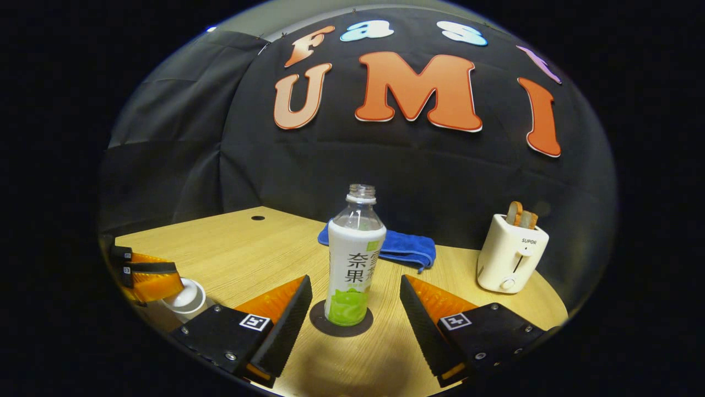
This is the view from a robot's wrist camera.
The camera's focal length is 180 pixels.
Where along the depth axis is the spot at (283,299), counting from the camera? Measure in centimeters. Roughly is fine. 10 centimeters
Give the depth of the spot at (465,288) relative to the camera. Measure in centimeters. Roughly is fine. 29 centimeters
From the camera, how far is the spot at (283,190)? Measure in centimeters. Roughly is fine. 64 centimeters
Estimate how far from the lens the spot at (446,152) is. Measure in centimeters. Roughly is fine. 44 centimeters
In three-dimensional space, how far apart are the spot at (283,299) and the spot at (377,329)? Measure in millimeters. 188 millimeters
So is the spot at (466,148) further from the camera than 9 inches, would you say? Yes
